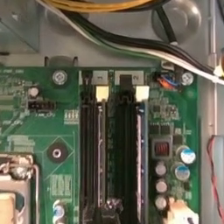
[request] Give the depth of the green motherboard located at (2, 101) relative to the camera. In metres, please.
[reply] 0.195 m
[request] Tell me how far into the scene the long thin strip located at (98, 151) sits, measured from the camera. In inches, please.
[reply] 7.6 in
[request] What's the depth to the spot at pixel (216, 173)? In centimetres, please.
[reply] 21.7 cm
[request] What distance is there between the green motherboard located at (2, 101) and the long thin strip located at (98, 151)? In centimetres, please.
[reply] 6.1 cm
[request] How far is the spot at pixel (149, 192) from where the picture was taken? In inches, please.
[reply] 7.7 in
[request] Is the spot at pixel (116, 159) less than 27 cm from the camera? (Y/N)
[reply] Y
